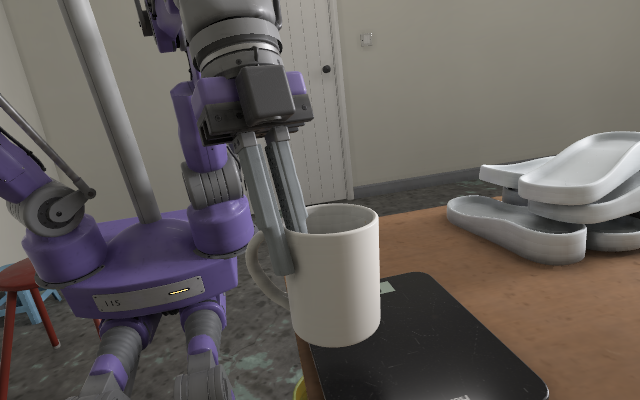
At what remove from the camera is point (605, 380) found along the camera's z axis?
1.023ft

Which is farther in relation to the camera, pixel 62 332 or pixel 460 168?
pixel 460 168

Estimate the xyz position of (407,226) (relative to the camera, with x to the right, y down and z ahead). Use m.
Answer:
(0.157, 0.048, 0.675)

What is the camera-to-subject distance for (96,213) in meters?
2.748

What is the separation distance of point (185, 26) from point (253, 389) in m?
1.212

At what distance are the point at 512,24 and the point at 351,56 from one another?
1313mm

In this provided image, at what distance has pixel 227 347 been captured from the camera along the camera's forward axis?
1.445 metres

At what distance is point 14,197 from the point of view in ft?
2.429

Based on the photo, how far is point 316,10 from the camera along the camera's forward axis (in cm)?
265.0

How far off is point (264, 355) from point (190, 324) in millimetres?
589

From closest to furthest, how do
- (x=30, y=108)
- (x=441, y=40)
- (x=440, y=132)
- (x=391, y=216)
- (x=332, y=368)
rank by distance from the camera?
(x=332, y=368), (x=391, y=216), (x=30, y=108), (x=441, y=40), (x=440, y=132)

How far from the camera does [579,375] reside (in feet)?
1.049

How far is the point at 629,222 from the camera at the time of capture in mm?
548

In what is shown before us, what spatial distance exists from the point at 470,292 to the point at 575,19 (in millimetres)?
3526

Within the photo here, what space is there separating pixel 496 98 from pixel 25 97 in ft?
11.125

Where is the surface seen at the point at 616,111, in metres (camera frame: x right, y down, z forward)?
(2.608, -0.779, 3.309)

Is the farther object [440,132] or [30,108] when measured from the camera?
[440,132]

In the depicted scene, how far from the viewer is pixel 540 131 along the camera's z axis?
10.586 feet

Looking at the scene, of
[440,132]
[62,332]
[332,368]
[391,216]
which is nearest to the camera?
[332,368]

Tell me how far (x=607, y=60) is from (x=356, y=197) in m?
2.412

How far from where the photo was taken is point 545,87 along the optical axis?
312.5 cm

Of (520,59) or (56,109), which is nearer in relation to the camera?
(56,109)

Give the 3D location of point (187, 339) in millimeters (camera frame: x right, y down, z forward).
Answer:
(-300, 316, 852)
